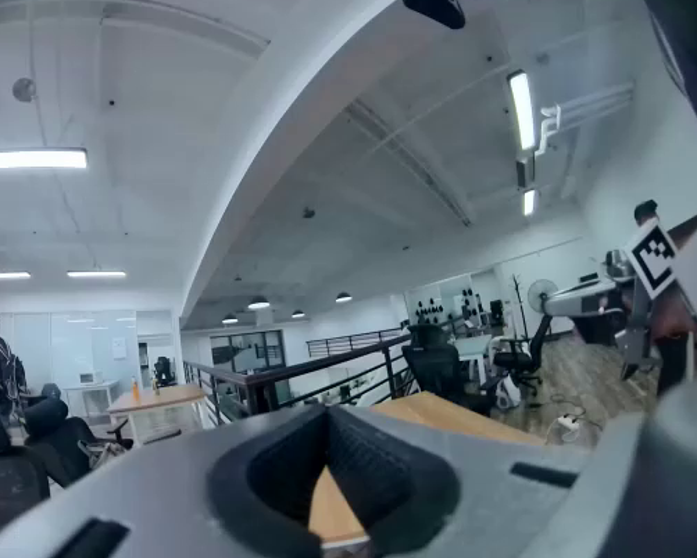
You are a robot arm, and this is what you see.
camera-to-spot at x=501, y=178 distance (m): 3.67
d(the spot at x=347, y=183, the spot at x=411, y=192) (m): 1.34
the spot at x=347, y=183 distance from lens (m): 3.42
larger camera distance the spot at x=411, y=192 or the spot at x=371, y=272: spot at x=371, y=272
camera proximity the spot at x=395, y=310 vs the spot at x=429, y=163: spot at x=429, y=163
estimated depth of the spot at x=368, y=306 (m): 6.08
